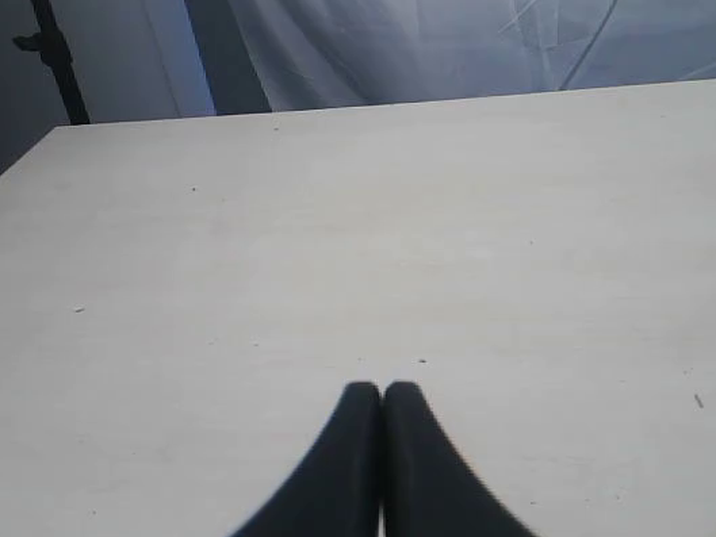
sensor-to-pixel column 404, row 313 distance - 41 centimeters
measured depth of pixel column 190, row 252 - 49 centimeters
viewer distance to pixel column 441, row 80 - 84 centimeters
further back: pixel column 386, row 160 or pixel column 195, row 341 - pixel column 386, row 160
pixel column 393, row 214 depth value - 51 centimeters
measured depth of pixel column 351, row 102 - 95 centimeters
